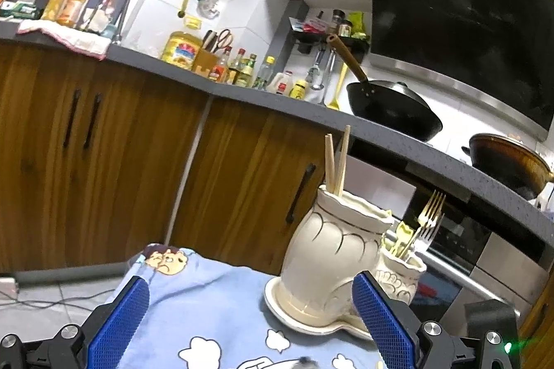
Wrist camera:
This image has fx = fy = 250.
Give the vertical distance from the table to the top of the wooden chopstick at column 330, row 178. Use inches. Its top is 7.3 inches up.
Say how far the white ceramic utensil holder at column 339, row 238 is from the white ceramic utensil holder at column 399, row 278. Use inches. ~3.7 inches
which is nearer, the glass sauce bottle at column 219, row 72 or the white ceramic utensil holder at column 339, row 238 The white ceramic utensil holder is closest.
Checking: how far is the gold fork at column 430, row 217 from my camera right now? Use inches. Maybe 11.5 inches.
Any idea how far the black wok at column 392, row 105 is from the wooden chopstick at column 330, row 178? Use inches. Estimated: 22.4 inches.
